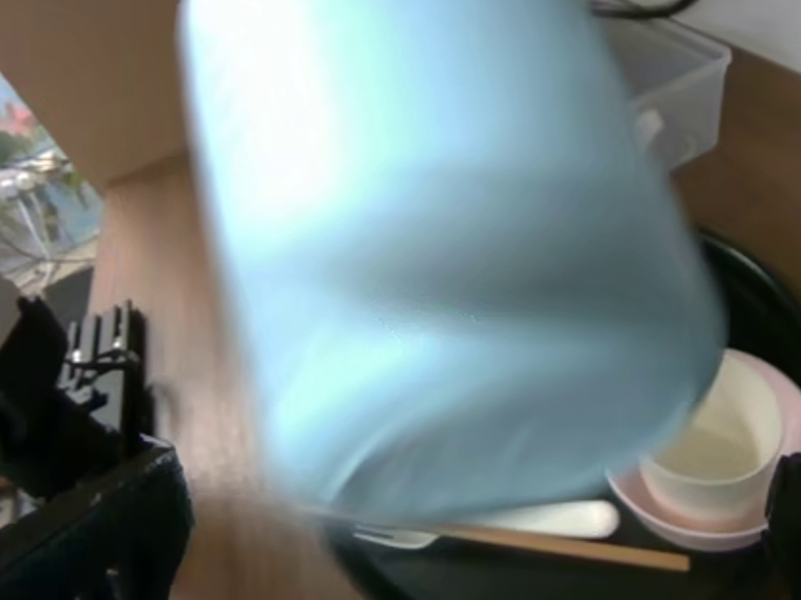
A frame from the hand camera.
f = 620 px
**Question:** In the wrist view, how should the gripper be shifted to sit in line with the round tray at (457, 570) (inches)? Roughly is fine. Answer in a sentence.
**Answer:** The horizontal and vertical correction to target the round tray at (457, 570) is 1 inch to the left and 10 inches down.

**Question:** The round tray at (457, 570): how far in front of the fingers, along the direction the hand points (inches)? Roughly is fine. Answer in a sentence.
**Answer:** For the fingertips to be even with the round tray at (457, 570), the arm must advance 7 inches.

